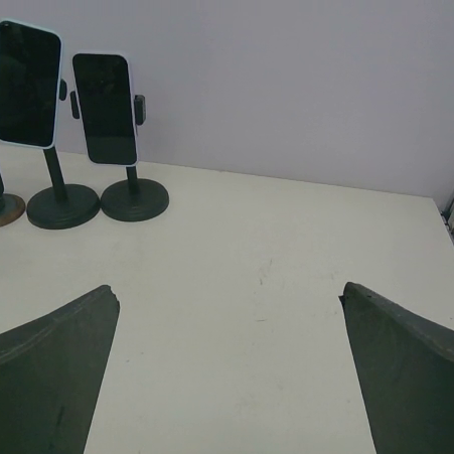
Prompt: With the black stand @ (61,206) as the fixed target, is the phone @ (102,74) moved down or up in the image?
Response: down

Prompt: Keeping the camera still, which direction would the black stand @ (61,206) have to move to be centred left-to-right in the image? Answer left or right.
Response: right

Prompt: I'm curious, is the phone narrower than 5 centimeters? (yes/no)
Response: no

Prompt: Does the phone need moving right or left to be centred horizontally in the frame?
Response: right

